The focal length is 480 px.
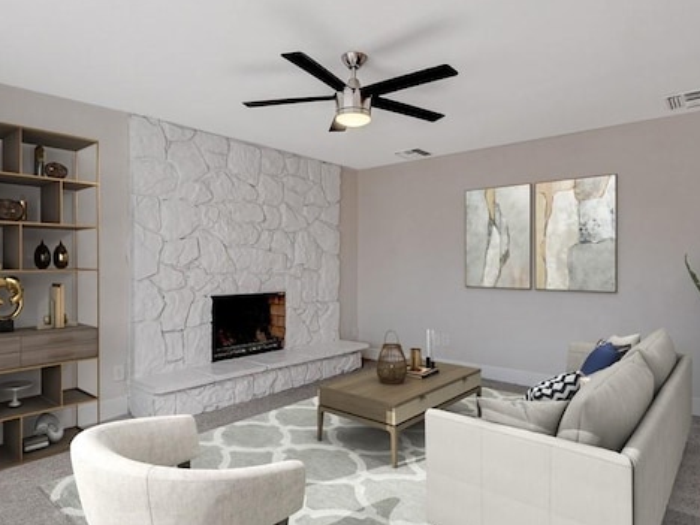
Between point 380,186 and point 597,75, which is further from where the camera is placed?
point 380,186

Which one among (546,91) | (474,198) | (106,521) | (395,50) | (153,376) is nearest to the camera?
(106,521)

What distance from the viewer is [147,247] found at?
4.29 meters

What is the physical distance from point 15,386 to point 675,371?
4316 mm

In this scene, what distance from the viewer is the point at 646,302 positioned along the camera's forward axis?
4278 millimetres

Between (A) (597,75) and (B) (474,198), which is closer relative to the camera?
(A) (597,75)

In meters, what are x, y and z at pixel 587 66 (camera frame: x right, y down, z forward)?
(1.57, -1.29, 3.14)

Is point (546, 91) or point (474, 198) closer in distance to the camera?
point (546, 91)

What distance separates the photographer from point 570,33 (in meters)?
2.71

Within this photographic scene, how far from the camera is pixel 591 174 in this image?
180 inches

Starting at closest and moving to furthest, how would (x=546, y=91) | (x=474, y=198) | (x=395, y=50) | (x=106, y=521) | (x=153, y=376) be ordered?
(x=106, y=521) → (x=395, y=50) → (x=546, y=91) → (x=153, y=376) → (x=474, y=198)

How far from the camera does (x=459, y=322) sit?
554 cm

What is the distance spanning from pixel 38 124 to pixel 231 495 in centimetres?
354

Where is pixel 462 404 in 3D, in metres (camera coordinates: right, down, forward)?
(1.03, 1.30, 4.27)

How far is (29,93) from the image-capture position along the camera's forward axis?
12.0 ft

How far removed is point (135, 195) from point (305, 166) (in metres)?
2.15

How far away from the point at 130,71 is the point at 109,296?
1.87 metres

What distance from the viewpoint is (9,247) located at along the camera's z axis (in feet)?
11.2

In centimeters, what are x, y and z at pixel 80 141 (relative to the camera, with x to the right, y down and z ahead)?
(-200, -90, 360)

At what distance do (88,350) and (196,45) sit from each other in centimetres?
229

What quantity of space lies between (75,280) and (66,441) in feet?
4.08

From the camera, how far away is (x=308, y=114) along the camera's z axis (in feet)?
13.7

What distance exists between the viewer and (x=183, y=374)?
433 centimetres
